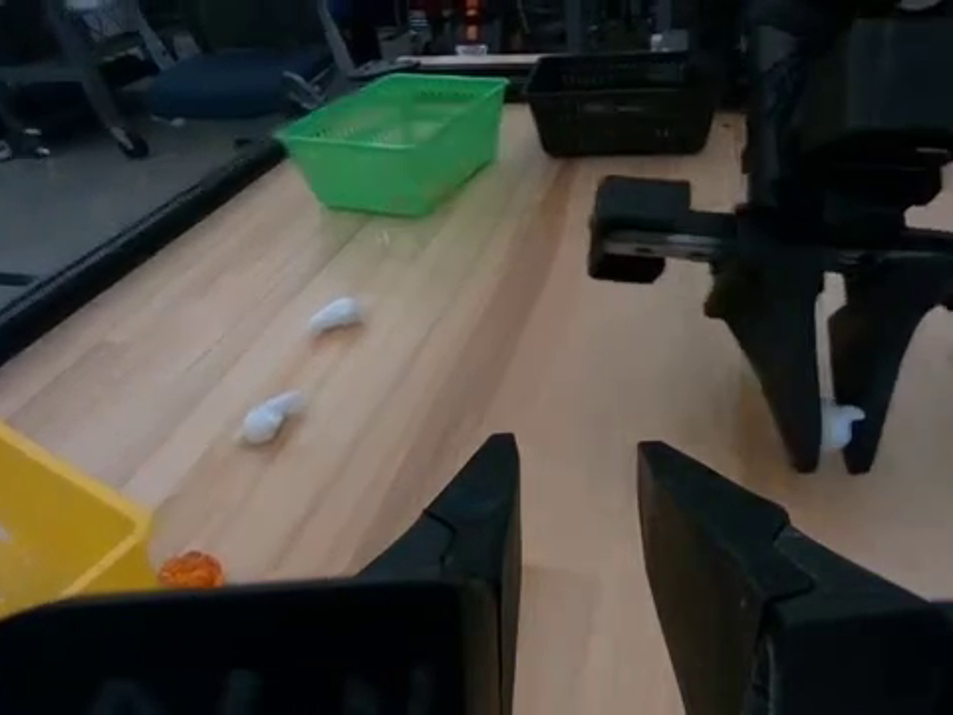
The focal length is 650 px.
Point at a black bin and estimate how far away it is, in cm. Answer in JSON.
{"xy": [606, 100], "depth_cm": 47.8}
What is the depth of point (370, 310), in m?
0.36
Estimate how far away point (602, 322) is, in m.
0.34
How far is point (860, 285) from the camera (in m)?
0.24
